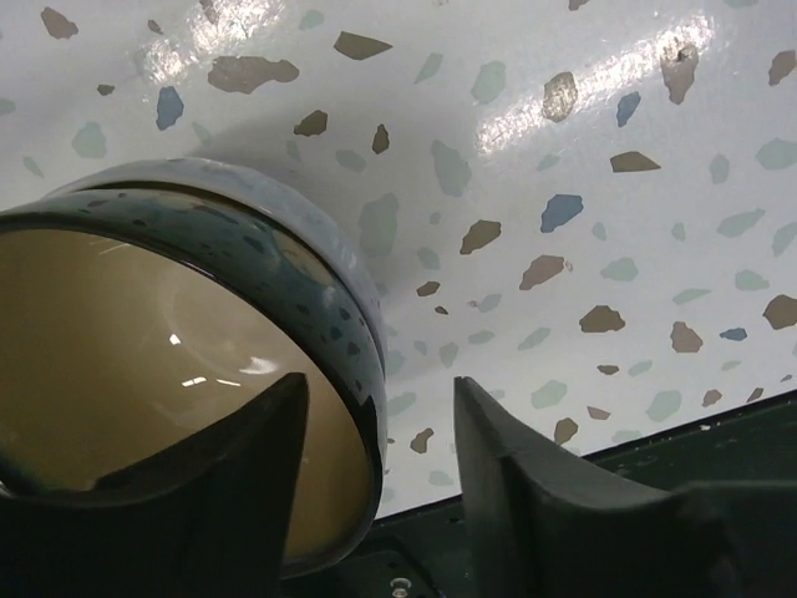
forward reach from the fingertips to the dark blue patterned bowl near (103, 361) = 1.0 centimetres
lateral move to align with the dark blue patterned bowl near (103, 361) = left 9.0 centimetres
